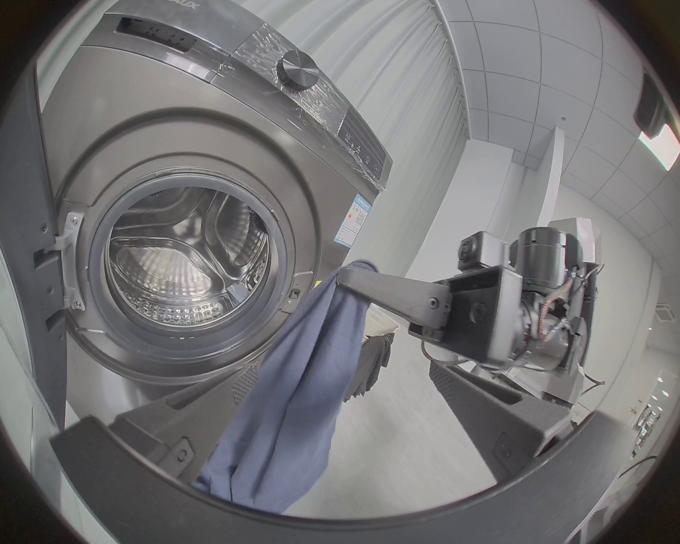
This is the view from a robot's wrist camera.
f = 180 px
Of the two, the spot at (440, 250) and the spot at (415, 407), which is closest to the camera?
Answer: That would be the spot at (415, 407).
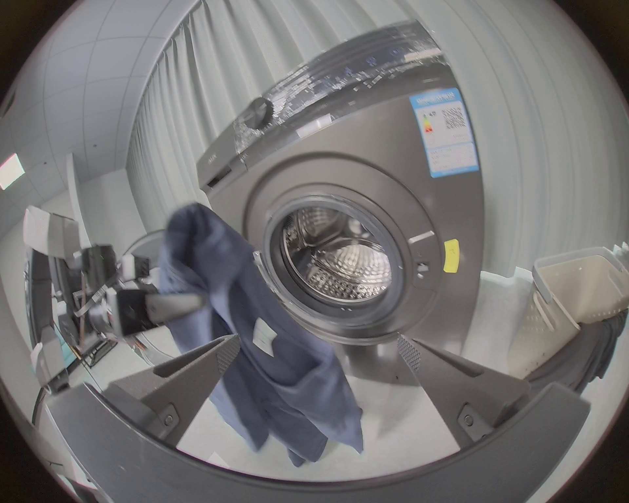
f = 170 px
Of the two, the spot at (232, 170) and the spot at (460, 243), which is closest to the camera?
Answer: That would be the spot at (460, 243).
